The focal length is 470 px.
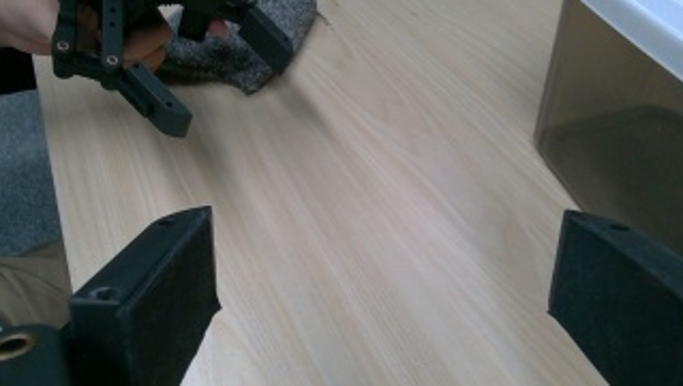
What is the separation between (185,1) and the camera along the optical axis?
29.1cm

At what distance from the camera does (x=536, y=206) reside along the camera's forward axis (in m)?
0.298

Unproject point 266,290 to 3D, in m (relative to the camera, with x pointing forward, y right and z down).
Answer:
(0.266, -0.043, 0.056)

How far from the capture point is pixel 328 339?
9.63 inches

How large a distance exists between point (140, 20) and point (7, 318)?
243 millimetres

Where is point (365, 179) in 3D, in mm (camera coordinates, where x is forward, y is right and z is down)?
(319, 16, -9)

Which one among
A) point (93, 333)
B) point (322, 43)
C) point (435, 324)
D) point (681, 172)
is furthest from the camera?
point (322, 43)

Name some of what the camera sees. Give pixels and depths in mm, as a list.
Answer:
- box (666, 104): 207 mm
- cloth (290, 9): 424 mm

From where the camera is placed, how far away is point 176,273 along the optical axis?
77 mm

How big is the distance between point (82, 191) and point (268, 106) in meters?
0.150

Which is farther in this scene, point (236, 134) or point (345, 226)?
point (236, 134)

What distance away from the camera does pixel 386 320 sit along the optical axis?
9.88 inches

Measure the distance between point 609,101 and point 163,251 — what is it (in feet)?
0.800

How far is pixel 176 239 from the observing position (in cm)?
8.1

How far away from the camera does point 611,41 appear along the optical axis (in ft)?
0.759

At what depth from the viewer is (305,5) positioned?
437 mm

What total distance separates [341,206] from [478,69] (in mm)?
187

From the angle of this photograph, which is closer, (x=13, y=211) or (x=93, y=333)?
(x=93, y=333)
